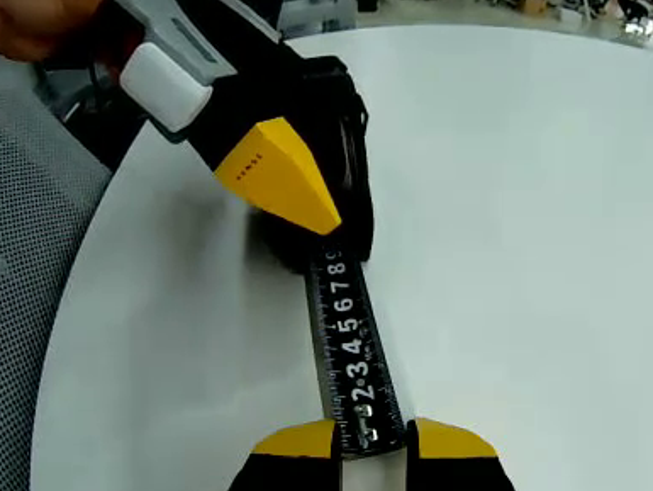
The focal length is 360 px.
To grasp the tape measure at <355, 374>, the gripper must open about 0.024 metres.
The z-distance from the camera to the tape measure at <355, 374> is 0.122 metres.
